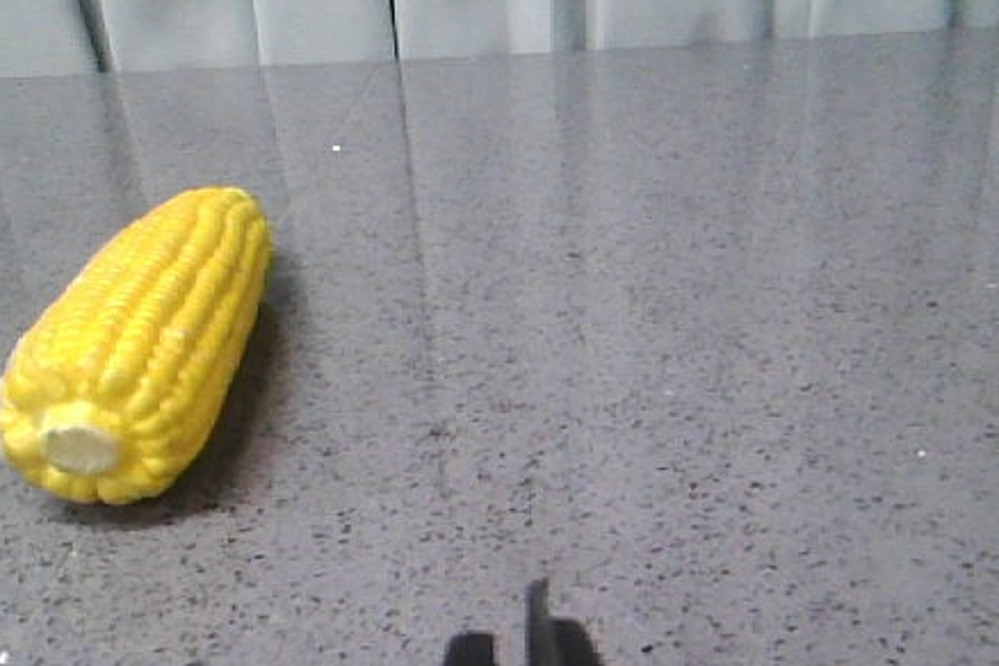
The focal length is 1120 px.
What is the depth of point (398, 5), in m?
0.725
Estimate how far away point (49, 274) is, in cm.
43.5
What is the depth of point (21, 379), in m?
0.266
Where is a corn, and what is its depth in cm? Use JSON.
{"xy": [108, 398], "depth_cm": 26.3}
